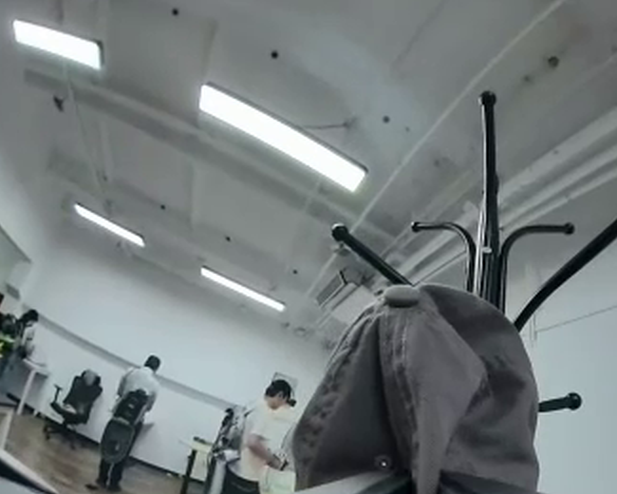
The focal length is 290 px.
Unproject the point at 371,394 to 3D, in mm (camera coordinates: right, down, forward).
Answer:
(22, 58, 103)

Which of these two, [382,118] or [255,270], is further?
[255,270]

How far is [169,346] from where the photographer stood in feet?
17.202

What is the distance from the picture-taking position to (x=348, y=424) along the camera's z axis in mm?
103

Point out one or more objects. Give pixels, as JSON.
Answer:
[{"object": "cap", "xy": [422, 392]}]

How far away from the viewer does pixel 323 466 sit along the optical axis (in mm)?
99

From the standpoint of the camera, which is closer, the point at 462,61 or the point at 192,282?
the point at 462,61

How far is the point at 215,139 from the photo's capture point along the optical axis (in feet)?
11.974

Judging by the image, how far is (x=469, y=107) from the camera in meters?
2.337

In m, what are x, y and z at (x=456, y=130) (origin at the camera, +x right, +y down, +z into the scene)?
(1.312, -1.192, 2.521)

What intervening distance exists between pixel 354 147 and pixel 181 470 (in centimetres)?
564.2

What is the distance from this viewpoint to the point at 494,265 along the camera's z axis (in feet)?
1.037

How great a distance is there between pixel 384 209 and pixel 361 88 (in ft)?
4.705

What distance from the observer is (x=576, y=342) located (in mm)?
1112

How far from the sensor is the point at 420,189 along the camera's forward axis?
3.125 m

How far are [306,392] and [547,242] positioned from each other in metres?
5.158

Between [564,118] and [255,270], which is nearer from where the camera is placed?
[564,118]

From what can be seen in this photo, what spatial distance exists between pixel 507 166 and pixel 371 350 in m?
2.955
